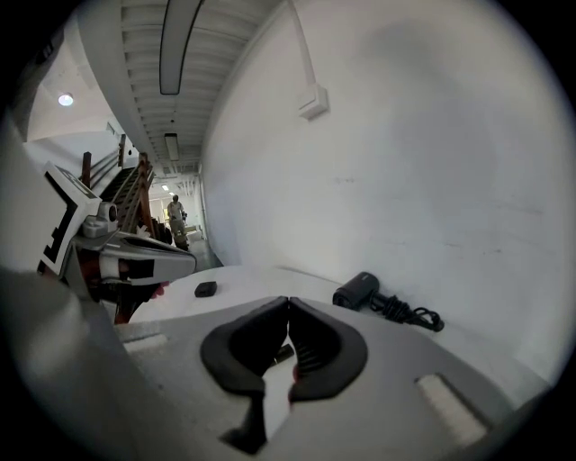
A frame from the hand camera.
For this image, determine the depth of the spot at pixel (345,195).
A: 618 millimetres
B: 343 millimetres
B: 343 millimetres
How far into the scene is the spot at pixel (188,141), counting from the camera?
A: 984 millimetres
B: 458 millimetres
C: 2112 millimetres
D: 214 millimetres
C: 2112 millimetres
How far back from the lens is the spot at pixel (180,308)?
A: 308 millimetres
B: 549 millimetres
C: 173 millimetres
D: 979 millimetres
A: 308 millimetres
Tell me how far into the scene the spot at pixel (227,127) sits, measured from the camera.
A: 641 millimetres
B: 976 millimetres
B: 976 millimetres
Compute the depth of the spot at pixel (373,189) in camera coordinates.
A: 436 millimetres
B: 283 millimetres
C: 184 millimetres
B: 283 millimetres
